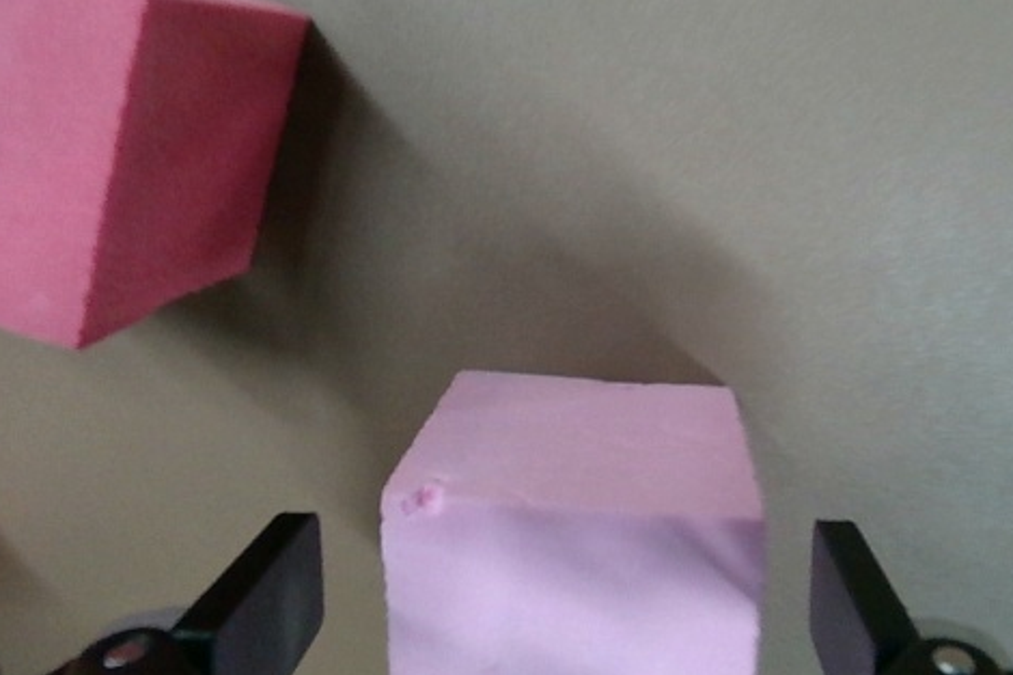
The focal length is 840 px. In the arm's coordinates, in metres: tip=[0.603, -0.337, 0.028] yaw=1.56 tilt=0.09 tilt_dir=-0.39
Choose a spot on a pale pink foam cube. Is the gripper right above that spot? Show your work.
Pale pink foam cube: at (576, 574)
Going straight down, the gripper lands at: (568, 562)
Offset right in the picture: about 0.005 m
Offset up in the picture: about 0.020 m
Picture right, in the arm's axes = (cos(yaw), sin(yaw)) = (cos(1.56), sin(1.56)) = (0.011, 1.000)
Picture up, in the arm's axes = (-sin(yaw), cos(yaw)) = (-1.000, 0.011)
Move = offset right * picture right + offset up * picture up = 0.005 * (0.011, 1.000) + 0.020 * (-1.000, 0.011) = (-0.020, 0.005) m
Goal = tip + move = (0.603, -0.337) + (-0.020, 0.005) = (0.583, -0.332) m
Length of the move = sqrt((-0.020)^2 + 0.005^2) = 0.021 m
Lined up (within 0.02 m)? 0.021 >= 0.02, so no
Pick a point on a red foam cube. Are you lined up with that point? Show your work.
Red foam cube: at (85, 141)
Going straight down, the gripper lands at: (568, 562)
Offset right in the picture: about -0.070 m
Offset up in the picture: about 0.085 m
Picture right, in the arm's axes = (cos(yaw), sin(yaw)) = (cos(1.56), sin(1.56)) = (0.011, 1.000)
Picture up, in the arm's axes = (-sin(yaw), cos(yaw)) = (-1.000, 0.011)
Move = offset right * picture right + offset up * picture up = -0.070 * (0.011, 1.000) + 0.085 * (-1.000, 0.011) = (-0.086, -0.069) m
Goal = tip + move = (0.603, -0.337) + (-0.086, -0.069) = (0.517, -0.406) m
Length of the move = sqrt((-0.086)^2 + (-0.069)^2) = 0.110 m
Lined up (within 0.02 m)? 0.110 >= 0.02, so no
